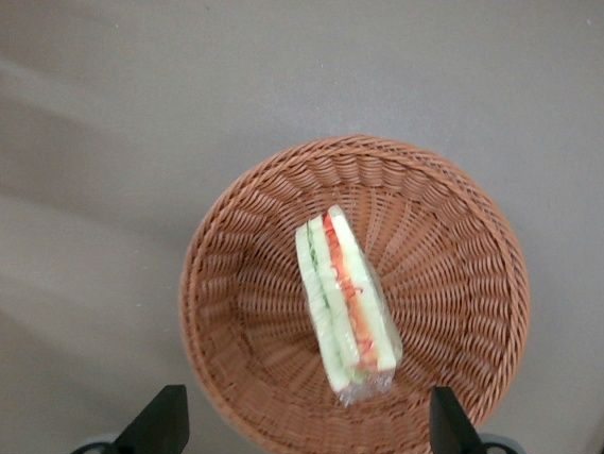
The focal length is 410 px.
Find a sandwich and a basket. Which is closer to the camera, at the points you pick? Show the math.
Sandwich: at (345, 303), depth ≈ 29.2 cm
Basket: at (456, 223), depth ≈ 35.6 cm
Compare the depths: 29.2 < 35.6
Closer to the camera: sandwich
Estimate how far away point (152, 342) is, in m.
0.41
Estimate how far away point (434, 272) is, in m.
0.38
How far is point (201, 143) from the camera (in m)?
0.38
